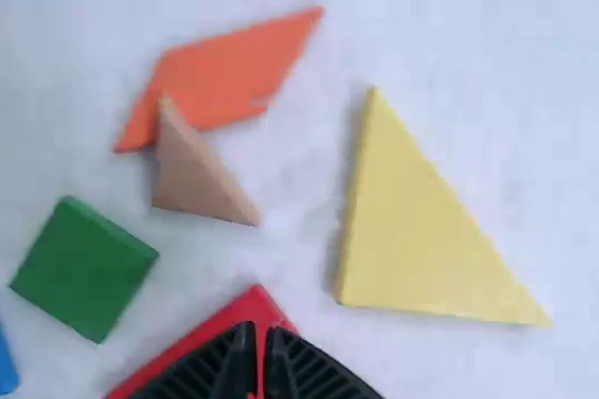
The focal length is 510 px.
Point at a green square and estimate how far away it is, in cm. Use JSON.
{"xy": [84, 269], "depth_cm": 15.8}
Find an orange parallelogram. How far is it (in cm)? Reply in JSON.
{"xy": [224, 73], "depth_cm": 15.5}
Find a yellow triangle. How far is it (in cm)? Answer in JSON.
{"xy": [413, 239], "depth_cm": 15.5}
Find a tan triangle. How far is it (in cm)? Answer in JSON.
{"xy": [195, 172], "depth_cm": 15.5}
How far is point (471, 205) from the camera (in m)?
0.163
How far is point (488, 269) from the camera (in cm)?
15.7
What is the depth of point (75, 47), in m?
0.155
